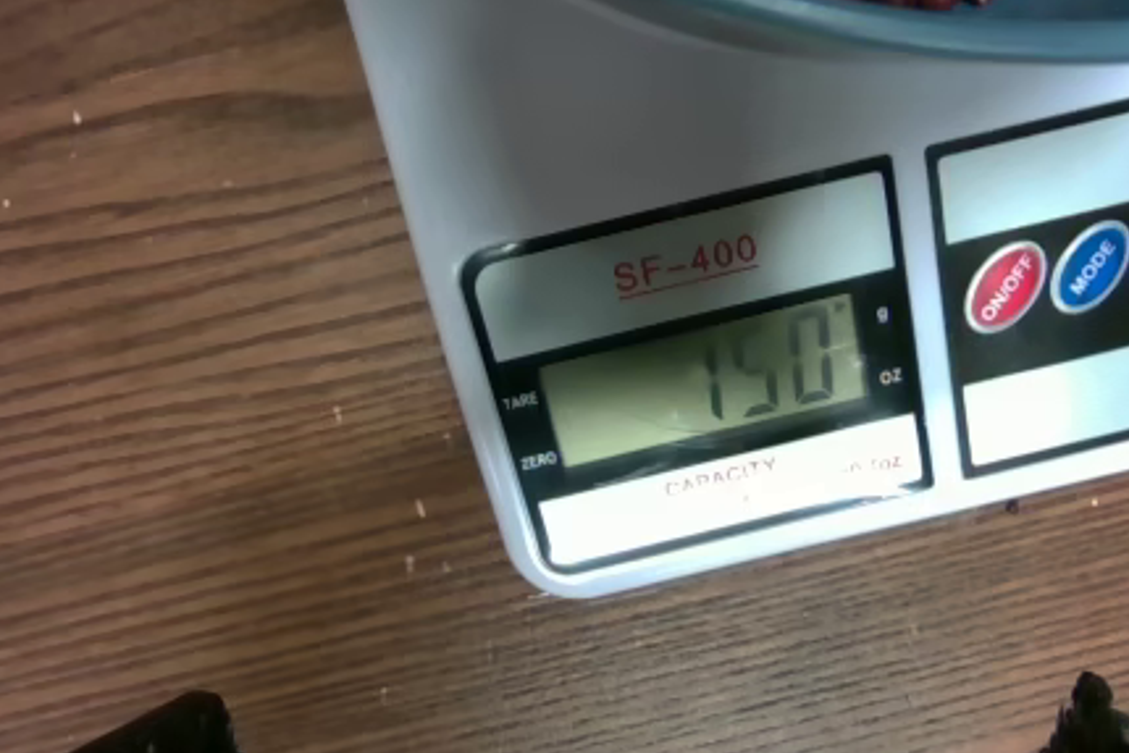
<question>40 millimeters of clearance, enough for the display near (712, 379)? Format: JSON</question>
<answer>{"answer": true}</answer>
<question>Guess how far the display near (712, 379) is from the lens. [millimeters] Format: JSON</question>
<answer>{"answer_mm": 139}</answer>
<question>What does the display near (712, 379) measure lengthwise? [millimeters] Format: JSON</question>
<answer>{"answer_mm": 51}</answer>
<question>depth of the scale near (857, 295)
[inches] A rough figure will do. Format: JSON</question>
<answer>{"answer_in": 5}</answer>
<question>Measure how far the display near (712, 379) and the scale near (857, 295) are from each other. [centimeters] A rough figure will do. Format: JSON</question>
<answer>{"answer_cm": 3}</answer>
